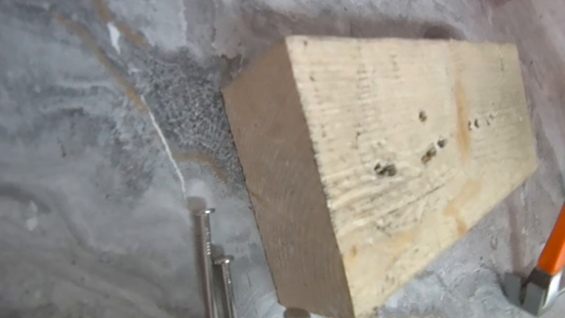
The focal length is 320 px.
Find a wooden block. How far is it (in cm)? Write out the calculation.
Position in the image: (383, 135)
Endpoints: (360, 39), (422, 268)
Span in the image = √((422 − 360)² + (268 − 39)²) = 237 px
True span ≈ 7.6 cm
Depth = focal length × true span ÷ span in the image = 320 × 7.6 ÷ 237 = 10.3 cm
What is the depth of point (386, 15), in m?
0.186
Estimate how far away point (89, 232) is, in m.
0.087
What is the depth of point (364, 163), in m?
0.101
